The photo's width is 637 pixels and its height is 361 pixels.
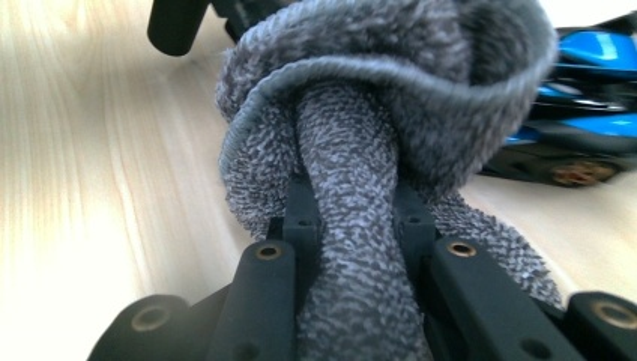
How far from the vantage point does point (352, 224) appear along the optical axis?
0.07 meters

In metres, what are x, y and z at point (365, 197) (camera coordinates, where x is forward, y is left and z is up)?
(0.072, -0.011, -0.004)

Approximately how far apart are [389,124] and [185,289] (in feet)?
0.34

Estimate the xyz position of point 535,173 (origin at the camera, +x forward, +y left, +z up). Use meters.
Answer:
(0.130, -0.087, 0.003)

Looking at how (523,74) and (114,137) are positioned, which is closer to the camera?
(523,74)

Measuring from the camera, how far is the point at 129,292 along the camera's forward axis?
135 mm

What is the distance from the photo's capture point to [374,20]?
0.07m

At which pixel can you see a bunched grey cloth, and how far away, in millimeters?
(353, 187), 74 millimeters

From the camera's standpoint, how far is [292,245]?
0.223ft

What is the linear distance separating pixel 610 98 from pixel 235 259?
0.519ft

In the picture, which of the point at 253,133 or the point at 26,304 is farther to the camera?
the point at 26,304

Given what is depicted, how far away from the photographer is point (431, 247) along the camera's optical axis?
0.230 feet

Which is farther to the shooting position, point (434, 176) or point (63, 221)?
point (63, 221)

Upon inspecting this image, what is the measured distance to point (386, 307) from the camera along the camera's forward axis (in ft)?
0.18

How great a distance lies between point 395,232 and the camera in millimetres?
71

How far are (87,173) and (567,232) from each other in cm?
22.1

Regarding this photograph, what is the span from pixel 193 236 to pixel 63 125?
4.51 inches

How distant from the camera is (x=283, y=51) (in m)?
0.08
